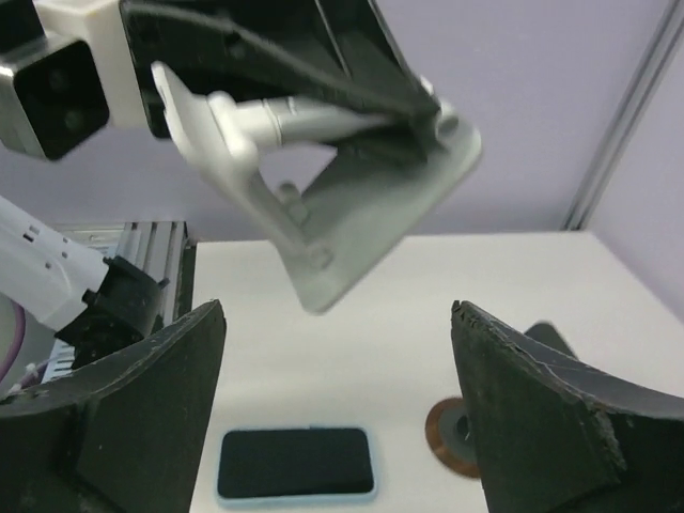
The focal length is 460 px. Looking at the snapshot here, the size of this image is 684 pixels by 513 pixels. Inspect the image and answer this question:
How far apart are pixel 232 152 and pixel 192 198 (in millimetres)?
608

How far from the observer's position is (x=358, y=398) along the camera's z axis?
0.518 metres

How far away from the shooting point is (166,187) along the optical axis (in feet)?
2.313

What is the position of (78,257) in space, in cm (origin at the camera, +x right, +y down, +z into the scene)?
(-22.5, 0.0, 39.3)

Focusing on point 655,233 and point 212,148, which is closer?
point 212,148

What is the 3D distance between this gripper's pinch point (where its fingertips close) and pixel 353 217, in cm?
6.4

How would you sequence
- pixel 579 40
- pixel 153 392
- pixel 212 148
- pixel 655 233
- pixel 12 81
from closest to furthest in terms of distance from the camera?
1. pixel 153 392
2. pixel 212 148
3. pixel 12 81
4. pixel 579 40
5. pixel 655 233

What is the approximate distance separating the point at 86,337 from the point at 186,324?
33.5cm

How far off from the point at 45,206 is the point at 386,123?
69.1cm

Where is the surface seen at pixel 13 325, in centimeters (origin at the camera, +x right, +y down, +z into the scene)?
(-39.2, 8.2, 54.5)

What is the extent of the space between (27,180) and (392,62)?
66.8 centimetres

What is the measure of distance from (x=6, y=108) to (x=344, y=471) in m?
0.393

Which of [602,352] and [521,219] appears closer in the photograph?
[602,352]

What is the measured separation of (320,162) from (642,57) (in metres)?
0.525

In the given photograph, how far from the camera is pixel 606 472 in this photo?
0.204 ft

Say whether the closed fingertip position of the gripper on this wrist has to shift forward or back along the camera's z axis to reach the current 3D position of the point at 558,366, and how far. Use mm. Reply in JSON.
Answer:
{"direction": "back", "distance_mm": 59}

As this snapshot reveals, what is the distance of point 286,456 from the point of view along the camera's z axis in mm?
445

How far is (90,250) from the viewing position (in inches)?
16.08

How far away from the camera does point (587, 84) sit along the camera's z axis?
724 millimetres

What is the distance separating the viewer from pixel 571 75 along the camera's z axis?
0.708 meters

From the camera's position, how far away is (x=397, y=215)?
19.0cm

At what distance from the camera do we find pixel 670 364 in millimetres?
609

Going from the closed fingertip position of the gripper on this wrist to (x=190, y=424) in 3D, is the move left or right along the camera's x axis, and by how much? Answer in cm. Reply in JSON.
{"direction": "left", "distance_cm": 3.6}

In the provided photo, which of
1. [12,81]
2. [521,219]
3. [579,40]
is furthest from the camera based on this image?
[521,219]

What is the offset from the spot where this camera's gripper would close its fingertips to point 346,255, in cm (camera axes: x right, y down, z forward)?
(0.4, -1.8, 5.3)

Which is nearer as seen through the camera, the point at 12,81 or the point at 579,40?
the point at 12,81

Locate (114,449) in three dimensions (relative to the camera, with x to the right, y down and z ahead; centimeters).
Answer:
(-3.8, 3.3, 7.7)
